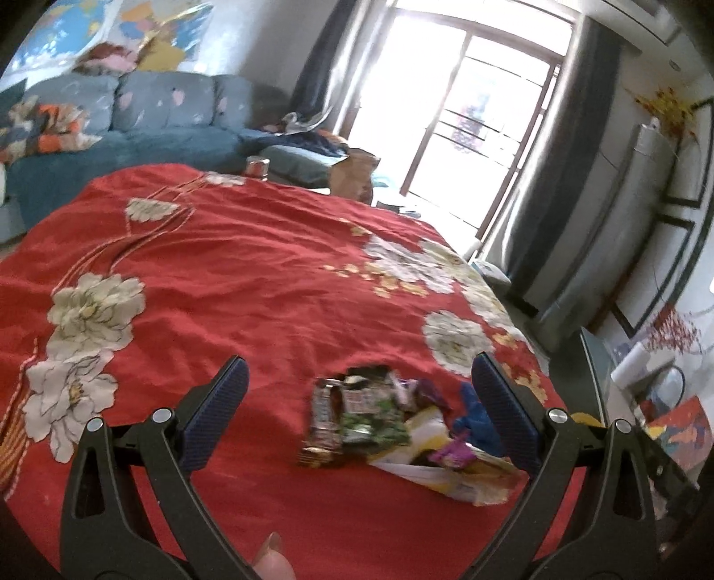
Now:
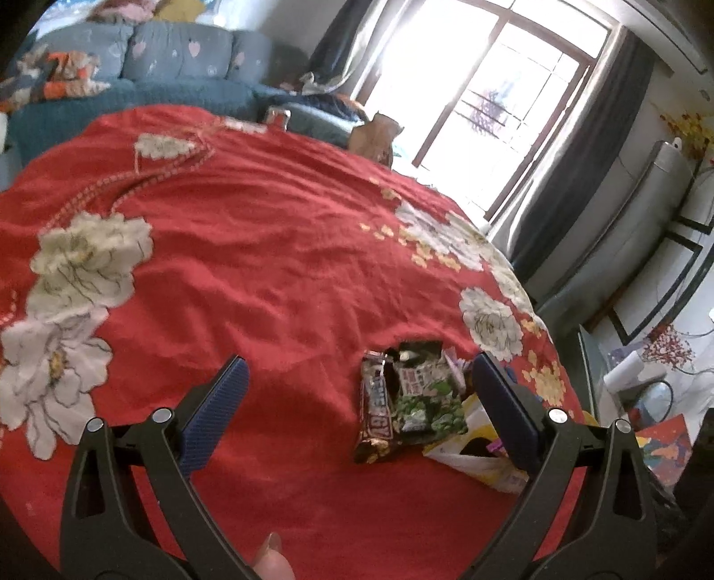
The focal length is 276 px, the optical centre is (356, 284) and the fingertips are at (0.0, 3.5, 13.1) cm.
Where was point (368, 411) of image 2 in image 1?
[312, 425]
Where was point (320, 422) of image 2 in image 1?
[272, 433]
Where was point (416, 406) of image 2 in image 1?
[360, 421]
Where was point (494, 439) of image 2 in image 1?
[442, 450]
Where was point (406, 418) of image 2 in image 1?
[349, 431]
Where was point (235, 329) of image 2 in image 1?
[209, 363]
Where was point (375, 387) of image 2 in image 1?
[319, 406]
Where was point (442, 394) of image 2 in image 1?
[385, 411]
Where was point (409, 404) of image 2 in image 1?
[353, 420]
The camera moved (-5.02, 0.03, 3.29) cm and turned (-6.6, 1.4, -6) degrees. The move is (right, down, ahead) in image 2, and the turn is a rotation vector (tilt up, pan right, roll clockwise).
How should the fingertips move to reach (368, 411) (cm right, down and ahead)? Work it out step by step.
Same point in image 1: (312, 425)
Lens distortion: too large to triangulate
Estimated depth ≈ 14.6 cm
Right of the camera ≈ 0.7 cm
Down from the camera ≈ 7.3 cm
Offset = (right, down, depth) - fingertips = (0.7, 7.3, 14.6) - (0.0, 3.5, 13.1) = (0.7, 3.8, 1.5) cm
If I closed now, would that point be between the fingertips? no
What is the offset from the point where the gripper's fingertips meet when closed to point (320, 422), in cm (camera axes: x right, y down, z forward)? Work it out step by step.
Same point in image 1: (272, 433)
Lens distortion: too large to triangulate
Estimated depth ≈ 13.9 cm
Right of the camera ≈ -2.0 cm
Down from the camera ≈ 7.7 cm
Offset = (right, down, depth) - fingertips = (-2.0, 7.7, 13.9) - (0.0, 3.5, 13.1) = (-2.0, 4.2, 0.8) cm
If I closed now, would that point be between the fingertips? no
